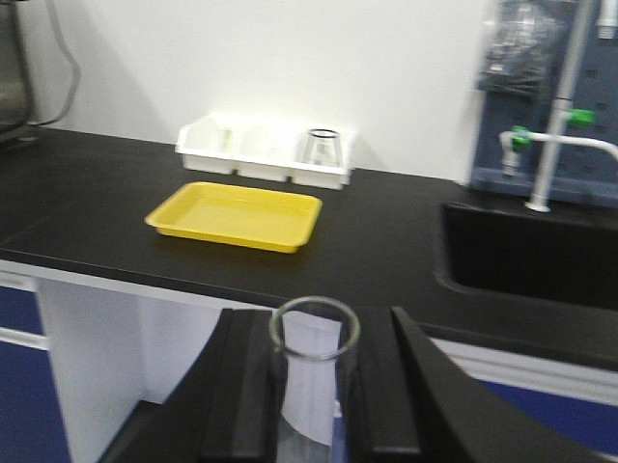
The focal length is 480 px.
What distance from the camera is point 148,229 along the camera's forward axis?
3.261 ft

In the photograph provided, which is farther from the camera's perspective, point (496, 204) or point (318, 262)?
point (496, 204)

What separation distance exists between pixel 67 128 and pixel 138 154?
1.211 ft

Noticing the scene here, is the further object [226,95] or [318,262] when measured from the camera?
[226,95]

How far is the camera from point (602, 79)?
1217 millimetres

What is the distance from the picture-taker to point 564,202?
1.281m

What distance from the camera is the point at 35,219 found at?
1005 millimetres

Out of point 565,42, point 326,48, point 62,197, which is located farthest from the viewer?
point 326,48

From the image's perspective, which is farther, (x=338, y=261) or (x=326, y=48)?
(x=326, y=48)

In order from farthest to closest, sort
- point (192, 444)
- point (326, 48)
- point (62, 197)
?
point (326, 48) → point (62, 197) → point (192, 444)

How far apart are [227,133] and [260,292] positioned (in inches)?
27.98

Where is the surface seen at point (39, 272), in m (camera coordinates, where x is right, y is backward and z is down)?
(-0.499, -0.892, 0.101)

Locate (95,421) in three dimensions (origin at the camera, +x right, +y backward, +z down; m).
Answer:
(-0.555, -1.253, 0.529)

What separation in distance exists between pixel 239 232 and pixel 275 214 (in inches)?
4.81

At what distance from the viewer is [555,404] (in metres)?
0.800

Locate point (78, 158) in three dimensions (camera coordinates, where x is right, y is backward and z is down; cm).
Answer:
(-65.7, -137.3, -17.0)

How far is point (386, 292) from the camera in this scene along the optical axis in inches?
32.86

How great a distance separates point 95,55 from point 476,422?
166.1 centimetres

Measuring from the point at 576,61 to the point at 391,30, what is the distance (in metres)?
0.459

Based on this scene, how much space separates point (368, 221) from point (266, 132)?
52.9 cm

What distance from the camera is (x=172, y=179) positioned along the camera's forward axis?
4.136 ft

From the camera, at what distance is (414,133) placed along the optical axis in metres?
1.389

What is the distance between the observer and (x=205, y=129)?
1.445 metres
